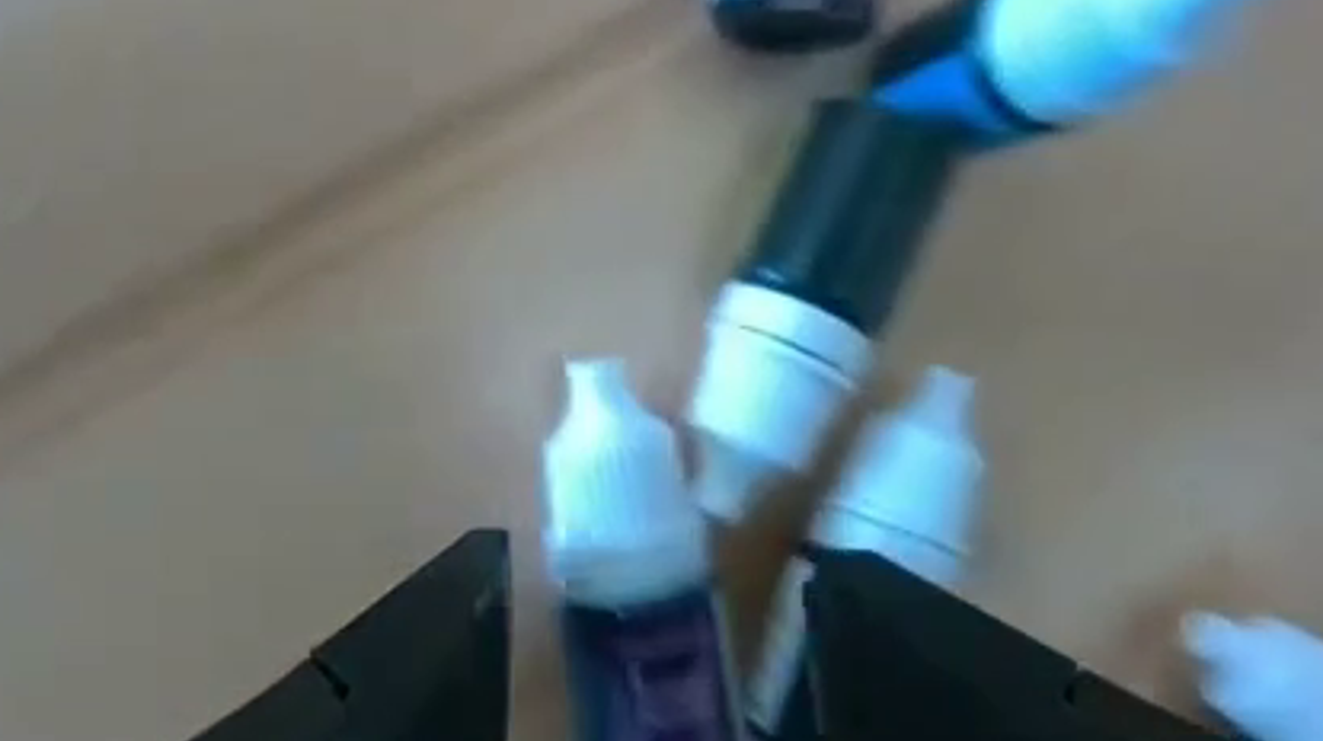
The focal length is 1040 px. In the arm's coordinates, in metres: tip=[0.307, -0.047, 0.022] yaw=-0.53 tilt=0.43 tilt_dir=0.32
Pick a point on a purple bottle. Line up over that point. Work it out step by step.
Purple bottle: pixel (634, 624)
Going straight down, the gripper lands at: (669, 578)
Error right in the picture ~ -0.006 m
Error up in the picture ~ -0.004 m
Picture right, in the arm's axes = (cos(yaw), sin(yaw)) = (cos(-0.53), sin(-0.53)) = (0.863, -0.506)
Picture up, in the arm's axes = (-sin(yaw), cos(yaw)) = (0.506, 0.863)
Move = error right * picture right + error up * picture up = -0.006 * (0.863, -0.506) + (-0.004) * (0.506, 0.863) = (-0.007, 0.000) m
New position = tip + move = (0.307, -0.047) + (-0.007, 0.000) = (0.300, -0.047) m
Distance to move = sqrt((-0.007)**2 + 0.000**2) = 0.007 m
Lined up to begin with (within 0.02 m)? 0.007 < 0.02, so yes
